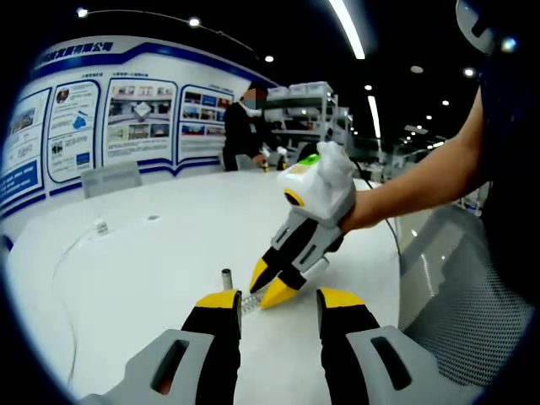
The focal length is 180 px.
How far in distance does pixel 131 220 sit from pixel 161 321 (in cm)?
38.8

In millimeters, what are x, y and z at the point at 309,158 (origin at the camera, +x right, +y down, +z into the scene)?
(38, -54, 190)

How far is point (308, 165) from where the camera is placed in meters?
0.178

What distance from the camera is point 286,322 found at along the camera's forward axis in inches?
7.32

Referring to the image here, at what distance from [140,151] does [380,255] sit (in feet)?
7.766

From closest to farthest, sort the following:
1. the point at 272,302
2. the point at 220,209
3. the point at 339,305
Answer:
the point at 339,305, the point at 272,302, the point at 220,209

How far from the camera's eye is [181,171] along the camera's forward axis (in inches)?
86.92

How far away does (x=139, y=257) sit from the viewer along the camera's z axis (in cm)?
26.1

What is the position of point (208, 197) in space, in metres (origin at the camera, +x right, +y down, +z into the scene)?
(-0.261, -0.037, 0.670)

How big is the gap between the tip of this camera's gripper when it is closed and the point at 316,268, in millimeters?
82

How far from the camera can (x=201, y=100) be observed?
2.079 meters

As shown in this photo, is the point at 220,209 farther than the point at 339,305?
Yes

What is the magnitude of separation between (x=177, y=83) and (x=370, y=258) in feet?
8.673

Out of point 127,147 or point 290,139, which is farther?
point 290,139

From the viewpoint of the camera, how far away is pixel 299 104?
8.341 feet

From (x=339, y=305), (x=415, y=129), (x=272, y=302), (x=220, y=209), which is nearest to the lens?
(x=339, y=305)

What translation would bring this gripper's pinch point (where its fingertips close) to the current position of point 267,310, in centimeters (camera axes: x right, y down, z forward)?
(-1.4, 7.5, 8.9)

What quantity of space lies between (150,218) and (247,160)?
124.1 centimetres

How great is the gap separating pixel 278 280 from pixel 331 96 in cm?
288.9

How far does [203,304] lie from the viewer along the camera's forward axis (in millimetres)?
80

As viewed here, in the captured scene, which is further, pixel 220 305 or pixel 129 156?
pixel 129 156

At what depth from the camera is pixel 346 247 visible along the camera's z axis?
36.9cm

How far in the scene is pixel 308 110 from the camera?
9.148 ft

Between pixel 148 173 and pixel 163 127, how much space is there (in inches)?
23.81

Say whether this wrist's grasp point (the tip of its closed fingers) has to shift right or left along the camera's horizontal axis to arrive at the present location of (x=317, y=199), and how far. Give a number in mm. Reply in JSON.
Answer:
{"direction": "right", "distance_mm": 38}

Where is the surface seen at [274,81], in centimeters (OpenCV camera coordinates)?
(-0.9, -271.6, 316.9)

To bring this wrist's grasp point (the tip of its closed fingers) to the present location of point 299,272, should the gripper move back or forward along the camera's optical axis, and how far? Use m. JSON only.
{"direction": "forward", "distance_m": 0.077}
